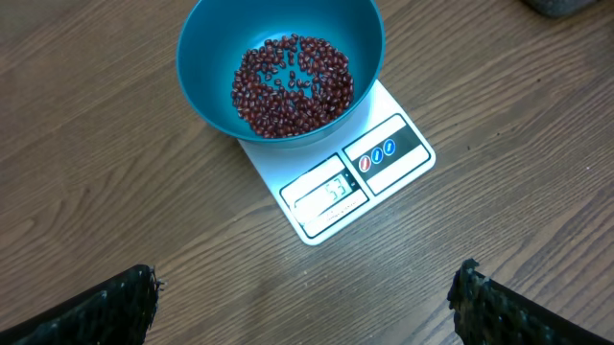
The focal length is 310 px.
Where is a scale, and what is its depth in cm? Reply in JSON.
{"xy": [329, 177], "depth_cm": 29.8}
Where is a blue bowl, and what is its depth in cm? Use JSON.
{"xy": [228, 27], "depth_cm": 29.1}
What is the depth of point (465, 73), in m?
0.334
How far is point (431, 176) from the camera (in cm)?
30.8
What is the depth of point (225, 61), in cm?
30.2
